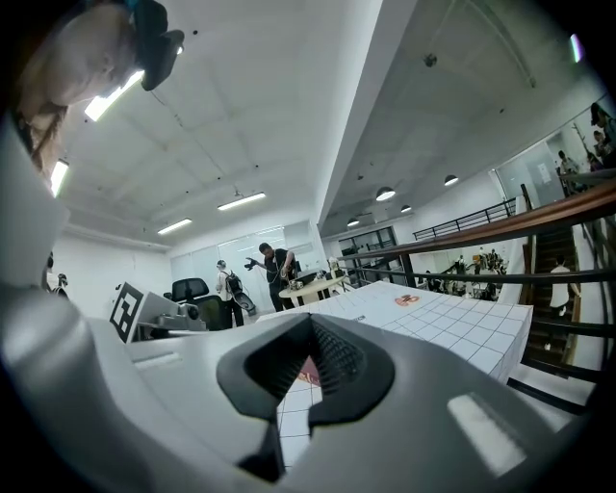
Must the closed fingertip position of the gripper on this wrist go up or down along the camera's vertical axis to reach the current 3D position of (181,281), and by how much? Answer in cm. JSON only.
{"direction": "down", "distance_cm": 27.8}

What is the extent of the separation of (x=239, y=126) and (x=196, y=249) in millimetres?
3944

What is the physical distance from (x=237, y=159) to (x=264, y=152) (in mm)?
645

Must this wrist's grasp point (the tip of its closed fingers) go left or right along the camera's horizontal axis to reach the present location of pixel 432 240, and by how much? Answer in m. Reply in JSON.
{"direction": "right", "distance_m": 0.695}

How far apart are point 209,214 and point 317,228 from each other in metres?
3.607

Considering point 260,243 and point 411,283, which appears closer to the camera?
point 411,283

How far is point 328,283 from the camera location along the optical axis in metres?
1.736

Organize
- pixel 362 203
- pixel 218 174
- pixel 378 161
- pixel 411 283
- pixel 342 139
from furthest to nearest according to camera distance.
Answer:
pixel 362 203
pixel 378 161
pixel 218 174
pixel 342 139
pixel 411 283

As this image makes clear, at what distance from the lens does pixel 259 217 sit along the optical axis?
4.320m

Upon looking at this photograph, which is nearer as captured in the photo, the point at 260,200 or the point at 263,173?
the point at 263,173

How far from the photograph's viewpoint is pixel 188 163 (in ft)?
7.822

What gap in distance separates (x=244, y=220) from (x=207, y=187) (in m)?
1.458

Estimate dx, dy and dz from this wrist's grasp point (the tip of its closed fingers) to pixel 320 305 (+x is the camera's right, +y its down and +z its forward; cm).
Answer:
(7.9, 37.1, 83.4)

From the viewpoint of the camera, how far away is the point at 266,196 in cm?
438.4

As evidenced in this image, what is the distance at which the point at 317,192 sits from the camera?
3.256 metres

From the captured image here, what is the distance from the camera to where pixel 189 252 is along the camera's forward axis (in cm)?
405.8

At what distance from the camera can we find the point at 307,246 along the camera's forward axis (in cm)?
449.5

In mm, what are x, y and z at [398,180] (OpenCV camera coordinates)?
(3404, -2421, 4832)

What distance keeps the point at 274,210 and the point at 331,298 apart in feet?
12.624

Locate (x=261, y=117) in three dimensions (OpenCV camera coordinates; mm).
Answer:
(-895, -2289, 2085)

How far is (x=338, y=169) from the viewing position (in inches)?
71.35

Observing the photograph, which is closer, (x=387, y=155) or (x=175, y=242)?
(x=387, y=155)

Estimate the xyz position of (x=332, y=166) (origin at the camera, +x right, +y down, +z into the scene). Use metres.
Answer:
(0.291, -1.020, 1.772)

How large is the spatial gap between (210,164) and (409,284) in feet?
13.406

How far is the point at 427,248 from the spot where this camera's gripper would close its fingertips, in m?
0.926

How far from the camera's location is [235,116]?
1.887 metres

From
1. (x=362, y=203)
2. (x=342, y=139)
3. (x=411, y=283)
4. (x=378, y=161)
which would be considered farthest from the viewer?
(x=362, y=203)
